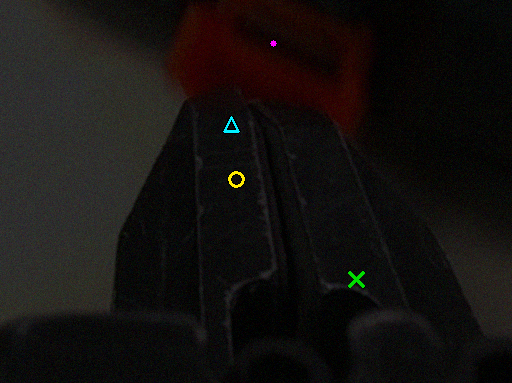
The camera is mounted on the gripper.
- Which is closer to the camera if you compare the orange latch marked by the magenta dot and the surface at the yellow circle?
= surface at the yellow circle
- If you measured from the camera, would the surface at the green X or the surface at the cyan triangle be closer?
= surface at the green X
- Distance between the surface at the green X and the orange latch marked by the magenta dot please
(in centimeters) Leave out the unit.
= 5.0
